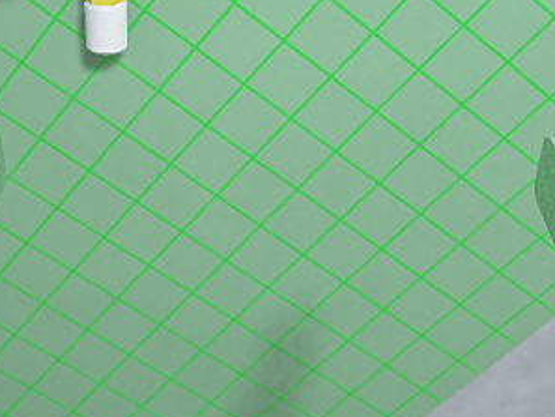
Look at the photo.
camera-nearest of the surface at (12, 378) and the surface at (443, 182) ... surface at (443, 182)
depth at the surface at (542, 36) (centimetres) ... 21.8
depth to the surface at (475, 32) (centimetres) ... 21.7
